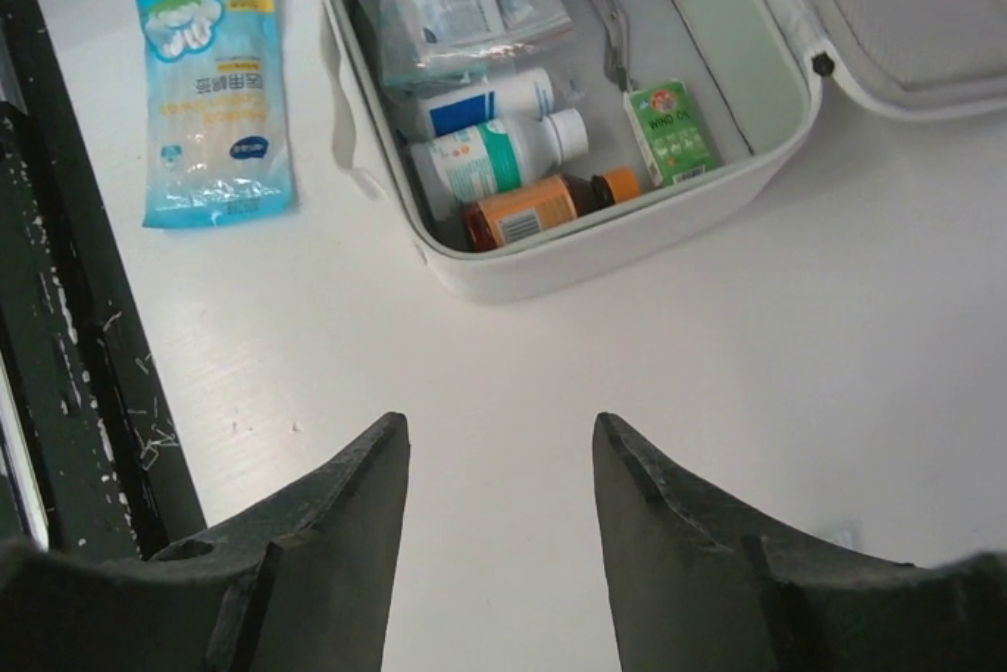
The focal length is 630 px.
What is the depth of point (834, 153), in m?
0.400
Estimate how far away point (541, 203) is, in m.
0.346
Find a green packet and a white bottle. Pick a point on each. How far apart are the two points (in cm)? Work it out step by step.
Green packet: at (663, 113), depth ≈ 37.8 cm
White bottle: at (499, 155), depth ≈ 35.3 cm
Difference in the image plane ≈ 10.4 cm
Depth difference = 37.8 − 35.3 = 2.5 cm
Total distance = √(difference in the image plane² + depth difference²) = √(10.4² + 2.5²) = 10.7 cm
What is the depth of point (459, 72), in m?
0.383
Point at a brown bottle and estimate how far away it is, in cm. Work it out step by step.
Pixel: (503, 219)
Edge pixels: (467, 231), (634, 175)
Size in pixels = √((634 − 467)² + (231 − 175)²) = 176 px
Actual size ≈ 10.3 cm
Depth = focal length × actual size / size in pixels = 630 × 10.3 / 176 = 36.9 cm
